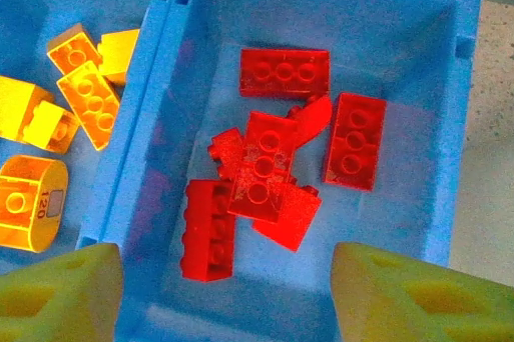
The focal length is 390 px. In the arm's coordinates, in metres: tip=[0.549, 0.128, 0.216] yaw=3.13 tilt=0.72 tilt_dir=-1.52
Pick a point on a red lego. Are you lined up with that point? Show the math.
Red lego: pixel (355, 140)
Spot straight below the gripper: (240, 234)
Error right in the picture: about 0.080 m
Error up in the picture: about 0.063 m
Picture right, in the arm's axes = (cos(yaw), sin(yaw)) = (cos(3.13), sin(3.13)) = (-1.000, 0.012)
Picture up, in the arm's axes = (-sin(yaw), cos(yaw)) = (-0.012, -1.000)
Move = error right * picture right + error up * picture up = 0.080 * (-1.000, 0.012) + 0.063 * (-0.012, -1.000) = (-0.081, -0.062) m
Goal = tip + move = (0.549, 0.128) + (-0.081, -0.062) = (0.468, 0.066) m
Length of the move = sqrt((-0.081)^2 + (-0.062)^2) = 0.102 m
Lined up (within 0.02 m)? 0.102 >= 0.02, so no
